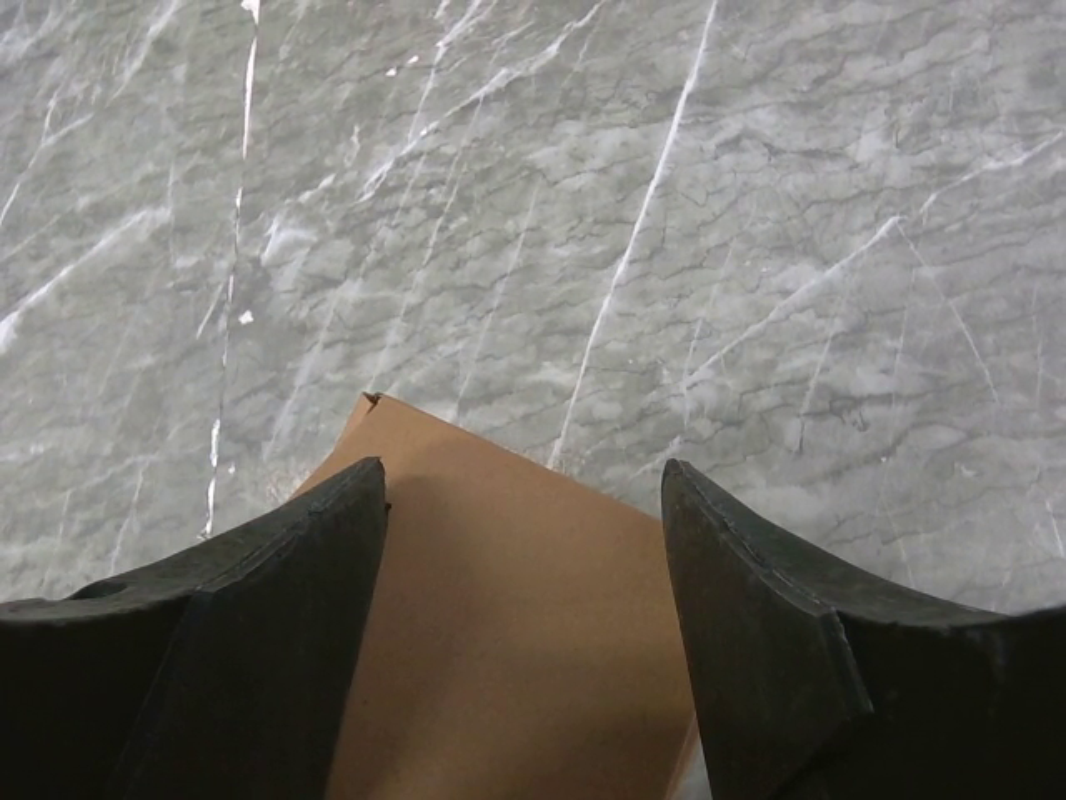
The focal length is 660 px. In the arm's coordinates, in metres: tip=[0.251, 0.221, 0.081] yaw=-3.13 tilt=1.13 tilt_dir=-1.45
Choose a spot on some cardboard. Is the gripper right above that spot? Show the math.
Cardboard: at (520, 674)
Where the gripper would land: (526, 479)
Offset right in the image ≈ 0.000 m
Offset up in the image ≈ -0.042 m
Image right, in the arm's axes = (cos(yaw), sin(yaw)) = (cos(-3.13), sin(-3.13)) = (-1.000, -0.012)
Image up, in the arm's axes = (-sin(yaw), cos(yaw)) = (0.012, -1.000)
Move = offset right × image right + offset up × image up = 0.000 × (-1.000, -0.012) + (-0.042) × (0.012, -1.000) = (-0.001, 0.042) m
Goal = tip + move = (0.251, 0.221) + (-0.001, 0.042) = (0.250, 0.263) m
Length of the move = √((-0.001)² + 0.042²) = 0.042 m
Lined up (within 0.02 m)? 0.042 ≥ 0.02, so no
